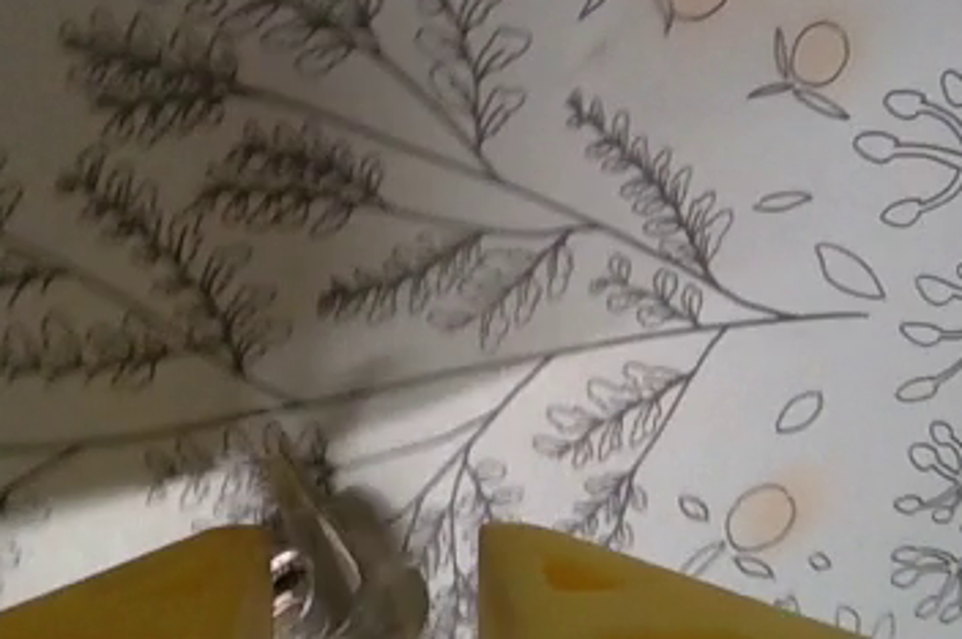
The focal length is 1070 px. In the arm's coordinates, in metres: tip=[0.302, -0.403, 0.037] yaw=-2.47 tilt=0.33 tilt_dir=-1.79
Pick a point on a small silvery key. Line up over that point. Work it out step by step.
Small silvery key: pixel (337, 563)
Spot straight below the gripper: (332, 477)
Gap right in the image: about 0.000 m
Gap up in the image: about -0.010 m
Image right, in the arm's axes = (cos(yaw), sin(yaw)) = (cos(-2.47), sin(-2.47)) = (-0.783, -0.622)
Image up, in the arm's axes = (-sin(yaw), cos(yaw)) = (0.622, -0.783)
Move = gap right * image right + gap up * image up = 0.000 * (-0.783, -0.622) + (-0.010) * (0.622, -0.783) = (-0.006, 0.008) m
Target = tip + move = (0.302, -0.403) + (-0.006, 0.008) = (0.296, -0.395) m
Distance to move = sqrt((-0.006)^2 + 0.008^2) = 0.010 m
Lined up before the move (within 0.02 m)? 0.010 < 0.02, so yes
